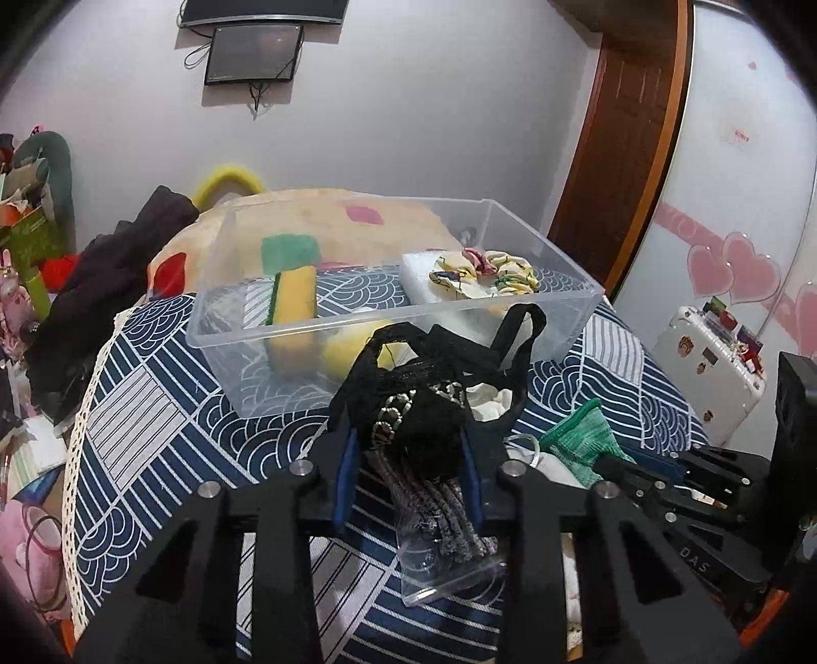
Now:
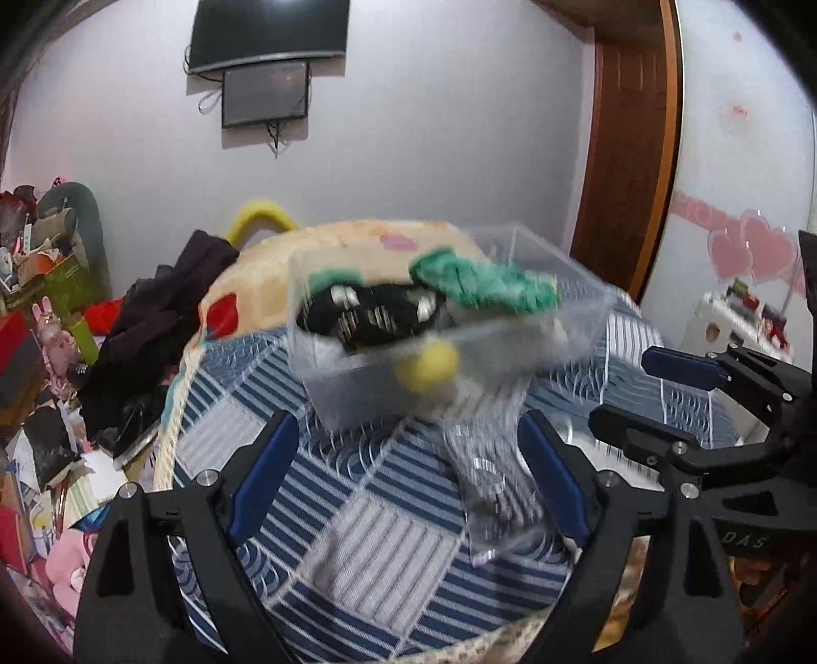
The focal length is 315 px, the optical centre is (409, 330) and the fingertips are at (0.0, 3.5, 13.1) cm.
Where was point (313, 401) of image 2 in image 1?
[221, 378]
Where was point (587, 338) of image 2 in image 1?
[563, 337]
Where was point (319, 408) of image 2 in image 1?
[231, 388]
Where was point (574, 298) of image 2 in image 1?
[550, 290]
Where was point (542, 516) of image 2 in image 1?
[494, 550]
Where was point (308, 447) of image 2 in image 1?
[219, 437]
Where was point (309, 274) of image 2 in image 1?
[262, 238]
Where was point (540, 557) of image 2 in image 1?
[487, 600]
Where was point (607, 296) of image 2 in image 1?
[594, 292]
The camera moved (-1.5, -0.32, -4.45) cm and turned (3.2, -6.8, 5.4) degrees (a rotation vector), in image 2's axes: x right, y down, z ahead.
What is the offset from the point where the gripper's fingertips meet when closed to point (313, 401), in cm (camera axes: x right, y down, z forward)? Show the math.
Match in image 1: (221, 378)
Lens distortion: too large to triangulate
Estimated depth ≈ 18.8 cm
Right of the camera ≈ -6.0 cm
Down from the camera ≈ 4.5 cm
Offset = (right, down, depth) - fingertips = (-6.0, 4.5, 18.8) - (0.0, 3.5, 13.1) = (-6.0, 1.0, 5.7) cm
Between the fingers? no
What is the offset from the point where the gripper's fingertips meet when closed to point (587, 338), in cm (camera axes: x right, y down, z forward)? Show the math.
Match in image 1: (563, 337)
Lens distortion: too large to triangulate
Estimated depth ≈ 24.6 cm
Right of the camera ≈ 15.8 cm
Down from the camera ≈ 0.7 cm
Offset = (right, down, depth) - fingertips = (15.8, 0.7, 24.6) - (0.0, 3.5, 13.1) = (15.8, -2.8, 11.5) cm
Between the fingers? no
